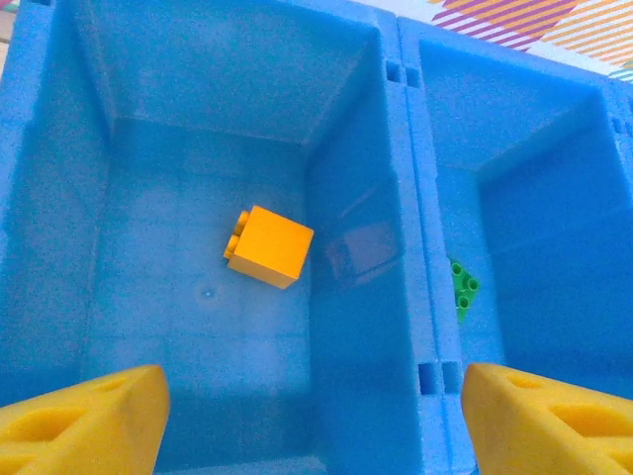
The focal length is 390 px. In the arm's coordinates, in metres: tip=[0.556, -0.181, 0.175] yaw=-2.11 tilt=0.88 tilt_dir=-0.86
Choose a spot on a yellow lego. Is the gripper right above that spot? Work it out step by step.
Yellow lego: pixel (267, 249)
Spot straight below the gripper: (221, 385)
Error right in the picture ≈ 0.014 m
Error up in the picture ≈ 0.071 m
Picture right, in the arm's axes = (cos(yaw), sin(yaw)) = (cos(-2.11), sin(-2.11)) = (-0.513, -0.858)
Picture up, in the arm's axes = (-sin(yaw), cos(yaw)) = (0.858, -0.513)
Move = error right × picture right + error up × picture up = 0.014 × (-0.513, -0.858) + 0.071 × (0.858, -0.513) = (0.054, -0.048) m
Goal = tip + move = (0.556, -0.181) + (0.054, -0.048) = (0.610, -0.229) m
Length of the move = √(0.054² + (-0.048)²) = 0.072 m
Lined up (within 0.02 m)? 0.072 ≥ 0.02, so no
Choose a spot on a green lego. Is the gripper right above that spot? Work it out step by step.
Green lego: pixel (465, 284)
Spot straight below the gripper: (221, 385)
Error right in the picture ≈ 0.158 m
Error up in the picture ≈ 0.065 m
Picture right, in the arm's axes = (cos(yaw), sin(yaw)) = (cos(-2.11), sin(-2.11)) = (-0.513, -0.858)
Picture up, in the arm's axes = (-sin(yaw), cos(yaw)) = (0.858, -0.513)
Move = error right × picture right + error up × picture up = 0.158 × (-0.513, -0.858) + 0.065 × (0.858, -0.513) = (-0.025, -0.169) m
Goal = tip + move = (0.556, -0.181) + (-0.025, -0.169) = (0.531, -0.350) m
Length of the move = √((-0.025)² + (-0.169)²) = 0.171 m
Lined up (within 0.02 m)? 0.171 ≥ 0.02, so no
